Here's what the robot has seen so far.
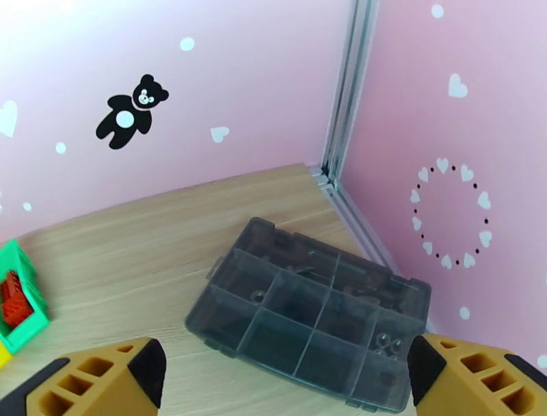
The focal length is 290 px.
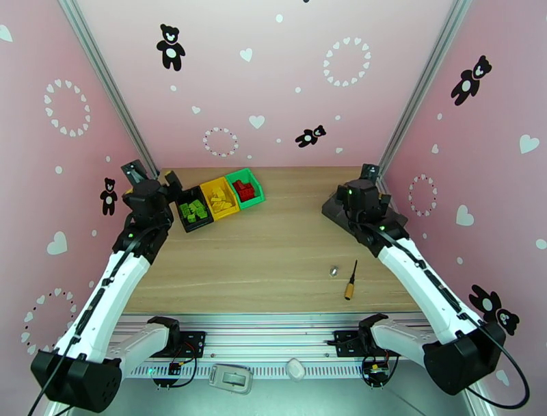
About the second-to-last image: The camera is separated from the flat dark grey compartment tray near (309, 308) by 35.1 cm.
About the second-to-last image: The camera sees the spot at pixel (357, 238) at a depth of 53.6 cm.
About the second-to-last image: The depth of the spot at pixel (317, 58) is 45.7 cm.
